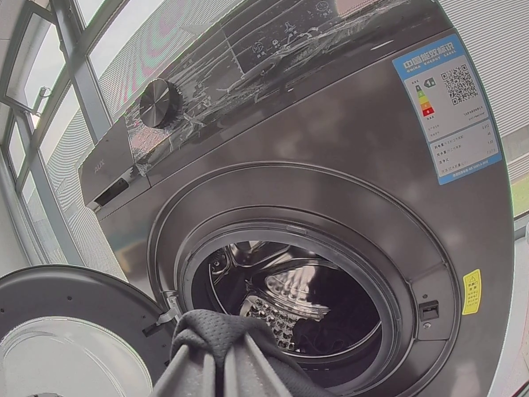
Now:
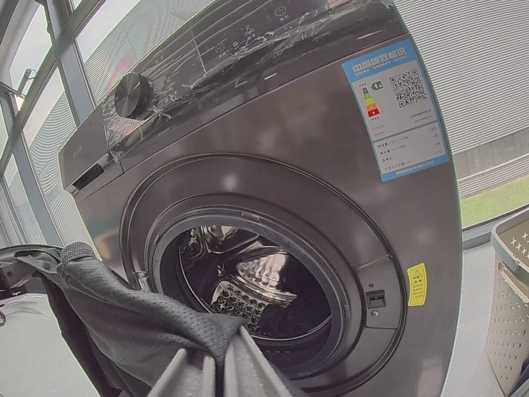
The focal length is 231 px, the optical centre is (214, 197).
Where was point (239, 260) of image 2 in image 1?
[268, 273]
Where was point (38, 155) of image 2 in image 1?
[55, 171]
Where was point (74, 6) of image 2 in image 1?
[86, 24]
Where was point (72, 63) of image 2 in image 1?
[86, 80]
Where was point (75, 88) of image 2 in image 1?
[90, 104]
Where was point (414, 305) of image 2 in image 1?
[468, 314]
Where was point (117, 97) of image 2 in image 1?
[143, 107]
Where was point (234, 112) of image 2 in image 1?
[276, 116]
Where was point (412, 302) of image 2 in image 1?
[466, 311]
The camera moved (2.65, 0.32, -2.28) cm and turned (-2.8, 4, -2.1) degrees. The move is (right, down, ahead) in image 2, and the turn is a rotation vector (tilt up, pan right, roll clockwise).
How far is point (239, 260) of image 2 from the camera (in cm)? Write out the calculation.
Match in image 1: (268, 273)
Lens distortion: small
Without the rotation = (268, 273) rotated by (2.8, -4, 2.1) degrees = (248, 261)
Shift in x = 248 - 239 = 9 px, too small to triangulate
Depth by eye ~ 66.2 cm
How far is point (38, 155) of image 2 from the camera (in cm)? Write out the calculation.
Match in image 1: (55, 171)
Lens distortion: too large to triangulate
Depth by eye ~ 205.6 cm
